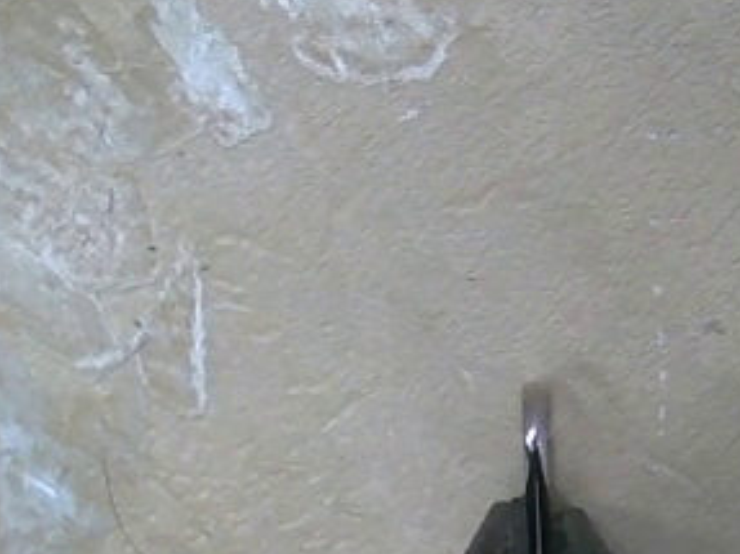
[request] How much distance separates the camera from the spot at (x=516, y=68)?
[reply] The spot at (x=516, y=68) lies at roughly 0.136 m from the camera.
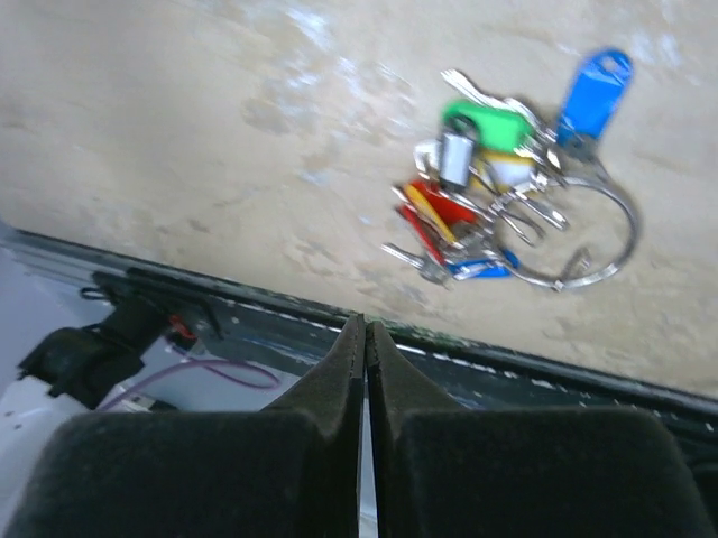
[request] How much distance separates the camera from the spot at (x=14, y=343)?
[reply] The spot at (x=14, y=343) lies at roughly 0.685 m from the camera.
